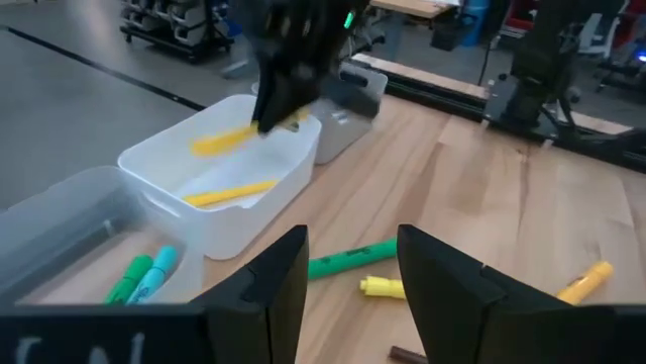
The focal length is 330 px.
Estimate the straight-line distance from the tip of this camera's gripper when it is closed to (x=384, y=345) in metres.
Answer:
0.21

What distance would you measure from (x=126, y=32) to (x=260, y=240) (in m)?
3.43

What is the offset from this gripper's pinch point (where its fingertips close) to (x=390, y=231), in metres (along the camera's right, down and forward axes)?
(0.065, 0.035, 0.273)

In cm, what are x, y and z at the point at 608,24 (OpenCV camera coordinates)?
(220.3, -124.8, 252.9)

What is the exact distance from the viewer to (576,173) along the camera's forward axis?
0.51 meters

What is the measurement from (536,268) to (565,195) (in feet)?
0.55

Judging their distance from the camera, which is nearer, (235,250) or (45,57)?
(235,250)

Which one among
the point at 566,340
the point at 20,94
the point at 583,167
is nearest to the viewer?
the point at 566,340

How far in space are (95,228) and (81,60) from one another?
3.08 m

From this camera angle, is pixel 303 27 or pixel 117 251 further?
pixel 117 251

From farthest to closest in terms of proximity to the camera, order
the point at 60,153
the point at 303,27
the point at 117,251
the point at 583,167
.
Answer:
1. the point at 60,153
2. the point at 583,167
3. the point at 117,251
4. the point at 303,27

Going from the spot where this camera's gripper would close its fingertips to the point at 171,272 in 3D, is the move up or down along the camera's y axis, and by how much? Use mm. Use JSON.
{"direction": "down", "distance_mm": 64}

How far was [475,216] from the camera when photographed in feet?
1.36

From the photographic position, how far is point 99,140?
6.094 feet

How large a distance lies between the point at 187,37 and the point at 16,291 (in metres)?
2.83

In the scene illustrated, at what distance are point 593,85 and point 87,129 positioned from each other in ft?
13.70

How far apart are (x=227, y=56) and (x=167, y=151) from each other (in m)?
2.91

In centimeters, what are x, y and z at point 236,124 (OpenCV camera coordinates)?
(-12.2, -8.2, 44.8)

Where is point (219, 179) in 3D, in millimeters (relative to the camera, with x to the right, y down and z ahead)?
(-136, -7, 417)

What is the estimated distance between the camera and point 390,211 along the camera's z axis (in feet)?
1.34

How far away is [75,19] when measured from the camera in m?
3.33

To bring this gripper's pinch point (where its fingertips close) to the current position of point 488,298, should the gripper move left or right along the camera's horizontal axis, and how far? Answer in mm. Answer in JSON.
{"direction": "right", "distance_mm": 20}

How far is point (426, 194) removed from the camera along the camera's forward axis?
43.8cm

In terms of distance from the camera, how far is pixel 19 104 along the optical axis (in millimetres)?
2054

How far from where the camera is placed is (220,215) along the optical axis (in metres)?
0.28

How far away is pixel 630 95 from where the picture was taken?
117.35 inches

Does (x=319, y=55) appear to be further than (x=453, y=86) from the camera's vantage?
No
